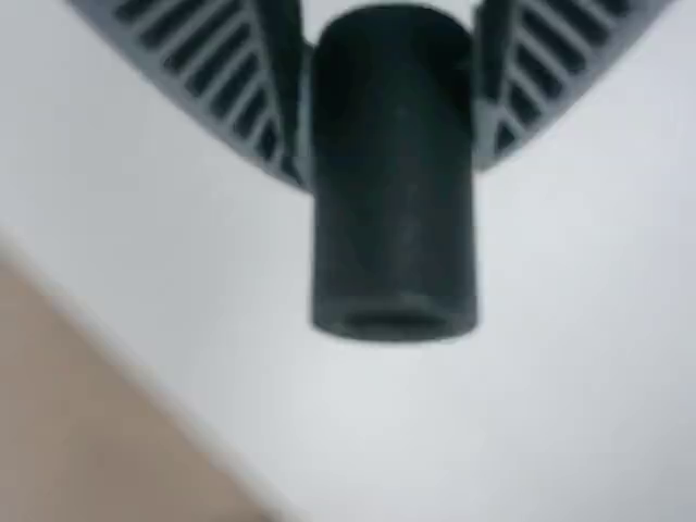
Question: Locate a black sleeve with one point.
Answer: column 394, row 196

